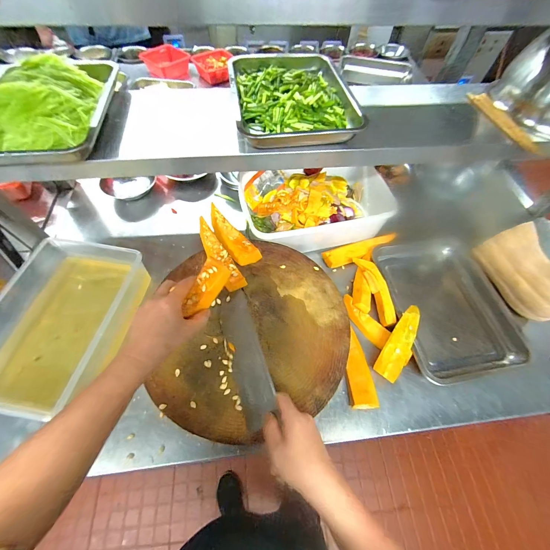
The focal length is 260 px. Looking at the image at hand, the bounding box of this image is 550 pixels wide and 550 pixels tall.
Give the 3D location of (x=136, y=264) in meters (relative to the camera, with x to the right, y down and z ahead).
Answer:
(-0.303, -0.023, 0.577)

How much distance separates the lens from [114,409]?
0.968ft

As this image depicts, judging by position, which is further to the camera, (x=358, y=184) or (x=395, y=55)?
(x=395, y=55)

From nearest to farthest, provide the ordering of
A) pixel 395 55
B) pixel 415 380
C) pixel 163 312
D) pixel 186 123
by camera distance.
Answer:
pixel 163 312 → pixel 415 380 → pixel 186 123 → pixel 395 55

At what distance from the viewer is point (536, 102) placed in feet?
2.085

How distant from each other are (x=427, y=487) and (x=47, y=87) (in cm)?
186.0

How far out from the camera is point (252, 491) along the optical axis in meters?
1.169

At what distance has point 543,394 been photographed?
59.0cm

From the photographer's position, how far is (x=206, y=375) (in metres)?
0.466

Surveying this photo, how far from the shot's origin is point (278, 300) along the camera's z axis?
547mm

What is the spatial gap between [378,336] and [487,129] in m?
0.684

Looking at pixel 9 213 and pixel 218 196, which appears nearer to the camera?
pixel 9 213

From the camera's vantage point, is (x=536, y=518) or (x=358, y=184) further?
(x=536, y=518)

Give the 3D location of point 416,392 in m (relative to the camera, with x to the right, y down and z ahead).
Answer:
(0.298, 0.248, 0.554)

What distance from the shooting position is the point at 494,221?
1.053 metres

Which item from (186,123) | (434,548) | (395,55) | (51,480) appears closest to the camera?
(51,480)

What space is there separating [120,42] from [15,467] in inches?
84.59

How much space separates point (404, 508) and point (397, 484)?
0.271 feet

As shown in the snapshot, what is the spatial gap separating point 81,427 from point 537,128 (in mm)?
1081

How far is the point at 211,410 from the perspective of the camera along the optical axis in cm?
43.7

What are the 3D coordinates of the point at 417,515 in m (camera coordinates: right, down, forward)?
(0.615, 1.035, 1.133)

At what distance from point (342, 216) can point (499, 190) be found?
2.437 feet

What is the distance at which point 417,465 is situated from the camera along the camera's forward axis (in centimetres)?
122.2
